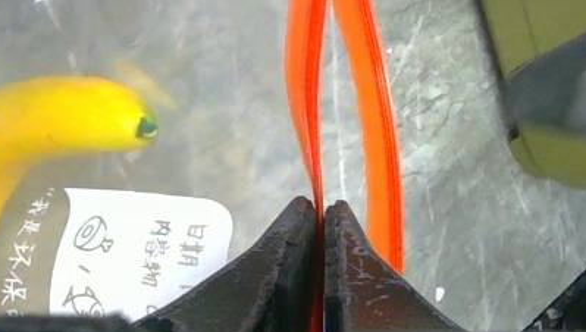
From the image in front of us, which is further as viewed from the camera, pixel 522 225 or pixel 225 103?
pixel 522 225

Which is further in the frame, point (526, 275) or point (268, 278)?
point (526, 275)

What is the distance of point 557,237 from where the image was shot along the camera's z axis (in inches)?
21.14

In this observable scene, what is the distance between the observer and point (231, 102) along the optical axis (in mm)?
390

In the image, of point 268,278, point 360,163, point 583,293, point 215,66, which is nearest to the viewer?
point 268,278

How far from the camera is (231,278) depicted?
3.81 inches

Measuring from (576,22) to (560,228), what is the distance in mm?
203

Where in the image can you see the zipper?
[303, 41]

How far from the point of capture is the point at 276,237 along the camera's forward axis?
0.377ft

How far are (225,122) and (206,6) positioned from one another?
0.234 feet

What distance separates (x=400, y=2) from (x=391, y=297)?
40.7 cm

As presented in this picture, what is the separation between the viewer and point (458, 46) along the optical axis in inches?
19.39

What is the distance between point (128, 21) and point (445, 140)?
24.7 centimetres

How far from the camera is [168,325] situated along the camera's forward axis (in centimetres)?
7.9

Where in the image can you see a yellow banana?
(18, 137)

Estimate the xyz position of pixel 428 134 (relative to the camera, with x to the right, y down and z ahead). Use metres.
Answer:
(0.102, -0.024, 0.468)

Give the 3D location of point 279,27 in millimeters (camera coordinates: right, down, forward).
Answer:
(-8, -90, 410)

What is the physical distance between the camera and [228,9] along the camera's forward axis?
393mm

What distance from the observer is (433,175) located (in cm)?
46.9
